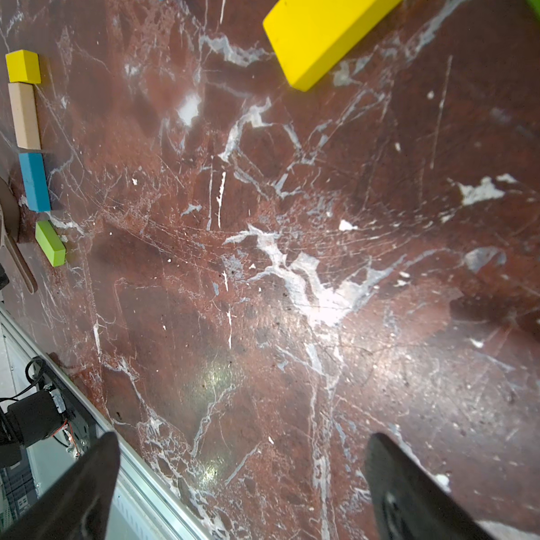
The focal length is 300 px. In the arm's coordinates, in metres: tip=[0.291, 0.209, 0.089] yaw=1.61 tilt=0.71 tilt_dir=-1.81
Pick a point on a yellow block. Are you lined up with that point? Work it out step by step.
Yellow block: at (325, 37)
Going straight down, the gripper lands at: (345, 340)
Error right in the picture ≈ -0.014 m
Error up in the picture ≈ 0.124 m
Picture right, in the arm's axes = (cos(yaw), sin(yaw)) = (cos(1.61), sin(1.61)) = (-0.039, 0.999)
Picture up, in the arm's axes = (-sin(yaw), cos(yaw)) = (-0.999, -0.039)
Move = error right × picture right + error up × picture up = -0.014 × (-0.039, 0.999) + 0.124 × (-0.999, -0.039) = (-0.123, -0.019) m
Goal = tip + move = (0.291, 0.209) + (-0.123, -0.019) = (0.168, 0.190) m
Length of the move = √((-0.123)² + (-0.019)²) = 0.124 m
Lined up (within 0.02 m)? 0.124 ≥ 0.02, so no
